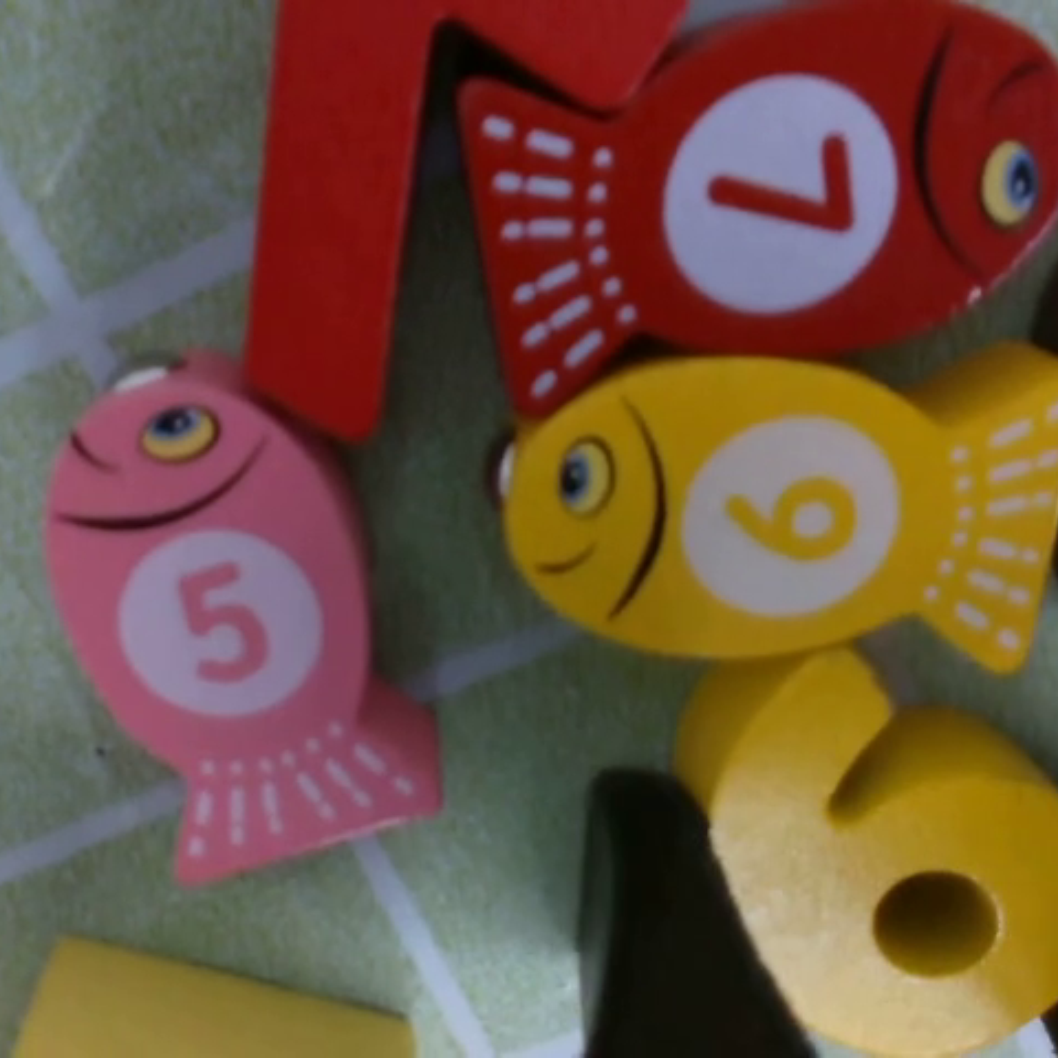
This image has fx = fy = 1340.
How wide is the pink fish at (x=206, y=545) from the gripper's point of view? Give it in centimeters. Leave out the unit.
2

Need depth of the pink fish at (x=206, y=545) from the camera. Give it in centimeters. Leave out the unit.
9

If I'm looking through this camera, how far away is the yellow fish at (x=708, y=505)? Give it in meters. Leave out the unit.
0.09

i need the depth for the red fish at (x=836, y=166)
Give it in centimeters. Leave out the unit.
8

